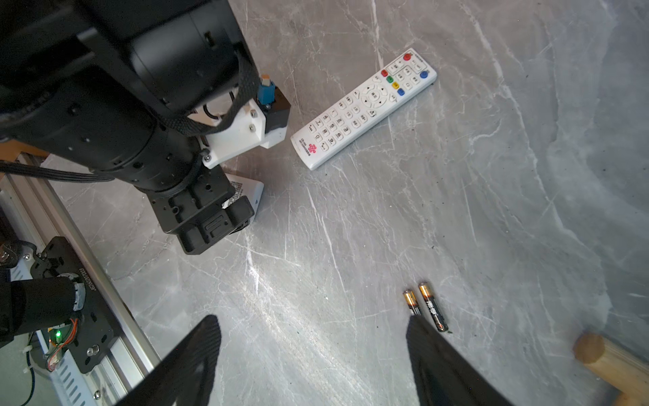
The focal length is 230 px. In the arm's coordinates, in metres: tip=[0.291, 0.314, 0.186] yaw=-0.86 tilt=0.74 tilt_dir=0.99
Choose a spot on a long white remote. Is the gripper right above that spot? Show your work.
Long white remote: pixel (404, 78)
Spot straight below the gripper: (351, 281)
Offset right in the picture ≈ 0.073 m
Offset up in the picture ≈ 0.217 m
Picture right, in the arm's axes = (cos(yaw), sin(yaw)) = (cos(-0.86), sin(-0.86)) = (0.652, -0.758)
Picture up, in the arm's axes = (-sin(yaw), cos(yaw)) = (0.758, 0.652)
Move = offset right · picture right + offset up · picture up = 0.073 · (0.652, -0.758) + 0.217 · (0.758, 0.652) = (0.212, 0.086) m
Target = tip + move = (0.291, 0.314) + (0.212, 0.086) = (0.503, 0.400) m
Length of the move = √(0.212² + 0.086²) = 0.229 m
Lined up (within 0.02 m)? 0.229 ≥ 0.02, so no
